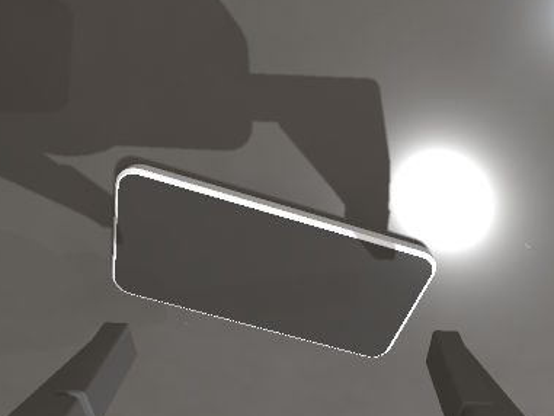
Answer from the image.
From where this photo was taken, how far away is point 499,182? (in cm) Round it. Return JSON.
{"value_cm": 14}
Determine whether the phone at 263,262 is positioned at a distance of less than 9.1 cm from the camera. Return JSON.
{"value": false}
Point 275,48: more than 8 cm from the lens or not? Return JSON.
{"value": true}
